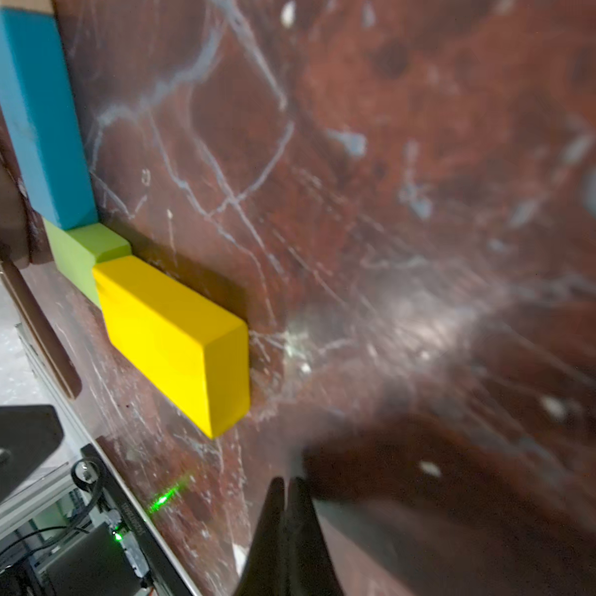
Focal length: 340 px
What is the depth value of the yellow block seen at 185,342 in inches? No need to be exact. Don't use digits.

three inches

